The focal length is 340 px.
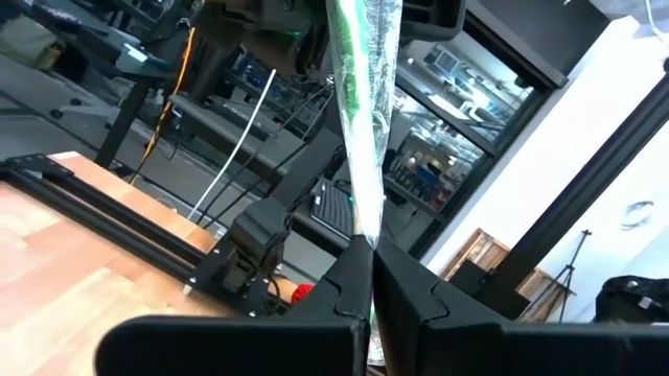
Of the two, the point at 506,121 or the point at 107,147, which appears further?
the point at 506,121

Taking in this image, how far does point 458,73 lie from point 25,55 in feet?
12.619

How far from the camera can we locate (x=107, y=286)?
1.465 ft

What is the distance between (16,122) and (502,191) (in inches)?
153.77

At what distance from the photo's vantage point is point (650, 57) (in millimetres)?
2956

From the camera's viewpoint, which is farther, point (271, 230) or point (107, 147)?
point (107, 147)

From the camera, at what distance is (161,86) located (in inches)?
79.53

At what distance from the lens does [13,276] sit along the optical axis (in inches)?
15.08

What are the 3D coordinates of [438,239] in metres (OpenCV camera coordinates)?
(1.085, 0.520, 3.639)

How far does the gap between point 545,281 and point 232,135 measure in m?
3.639

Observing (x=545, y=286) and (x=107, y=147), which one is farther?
(x=545, y=286)

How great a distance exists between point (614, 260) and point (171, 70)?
410.5 centimetres

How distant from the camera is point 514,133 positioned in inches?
132.72

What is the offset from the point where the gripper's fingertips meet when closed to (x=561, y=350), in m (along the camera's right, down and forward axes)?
(0.013, -0.002, -0.075)

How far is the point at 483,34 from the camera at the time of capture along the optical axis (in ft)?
10.255

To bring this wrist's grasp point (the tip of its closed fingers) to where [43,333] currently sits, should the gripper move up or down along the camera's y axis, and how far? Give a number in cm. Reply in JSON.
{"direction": "down", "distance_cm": 13.0}

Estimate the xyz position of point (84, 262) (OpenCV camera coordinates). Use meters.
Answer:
(-0.345, 0.097, 0.456)

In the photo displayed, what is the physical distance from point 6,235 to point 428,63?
3609 mm

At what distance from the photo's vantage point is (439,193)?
3.633 meters

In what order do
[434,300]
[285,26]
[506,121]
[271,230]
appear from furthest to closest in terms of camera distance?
[506,121] > [271,230] > [285,26] > [434,300]

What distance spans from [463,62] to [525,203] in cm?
153.3

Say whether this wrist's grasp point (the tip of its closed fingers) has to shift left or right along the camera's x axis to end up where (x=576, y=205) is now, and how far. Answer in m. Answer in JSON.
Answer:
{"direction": "right", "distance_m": 0.378}

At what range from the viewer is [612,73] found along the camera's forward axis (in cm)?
304.1

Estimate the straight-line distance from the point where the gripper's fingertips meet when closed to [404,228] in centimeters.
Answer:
379.0

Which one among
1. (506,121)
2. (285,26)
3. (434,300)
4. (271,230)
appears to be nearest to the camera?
(434,300)

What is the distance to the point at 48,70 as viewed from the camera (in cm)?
289.7

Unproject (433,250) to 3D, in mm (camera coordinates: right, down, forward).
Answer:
(1029, 633, 3643)
